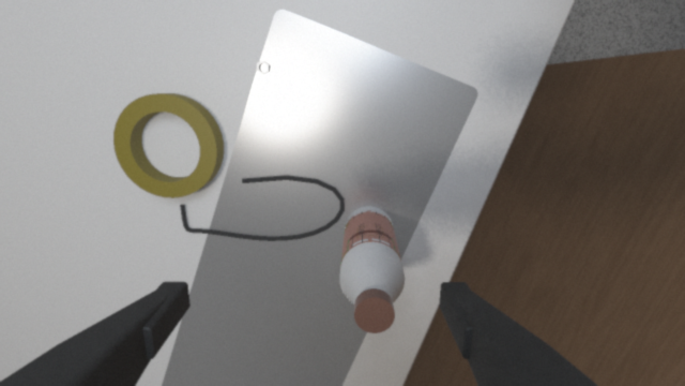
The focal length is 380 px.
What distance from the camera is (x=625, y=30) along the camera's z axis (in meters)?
1.215

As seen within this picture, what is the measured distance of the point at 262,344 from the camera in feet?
1.643

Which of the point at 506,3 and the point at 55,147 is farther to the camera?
the point at 55,147

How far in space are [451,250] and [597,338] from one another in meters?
0.303

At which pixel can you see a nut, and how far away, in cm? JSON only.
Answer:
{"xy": [259, 65], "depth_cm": 40.2}

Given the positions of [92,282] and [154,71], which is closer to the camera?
[154,71]

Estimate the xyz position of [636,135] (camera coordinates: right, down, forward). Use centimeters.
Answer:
(46.9, -9.1, 61.1)

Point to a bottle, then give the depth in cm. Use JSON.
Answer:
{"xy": [371, 268], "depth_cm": 31.0}

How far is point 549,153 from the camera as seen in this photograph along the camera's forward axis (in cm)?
84.3

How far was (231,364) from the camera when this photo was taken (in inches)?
20.12

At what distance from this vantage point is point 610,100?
69.9cm

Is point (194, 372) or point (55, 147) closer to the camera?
point (55, 147)

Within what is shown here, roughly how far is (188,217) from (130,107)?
0.137 meters

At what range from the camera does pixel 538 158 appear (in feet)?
2.895

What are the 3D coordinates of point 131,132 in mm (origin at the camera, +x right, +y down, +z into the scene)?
(-226, -65, 408)

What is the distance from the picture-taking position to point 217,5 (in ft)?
1.290

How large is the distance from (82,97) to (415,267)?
426mm

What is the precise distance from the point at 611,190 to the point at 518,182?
31.5cm

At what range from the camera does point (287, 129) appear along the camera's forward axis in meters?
0.424
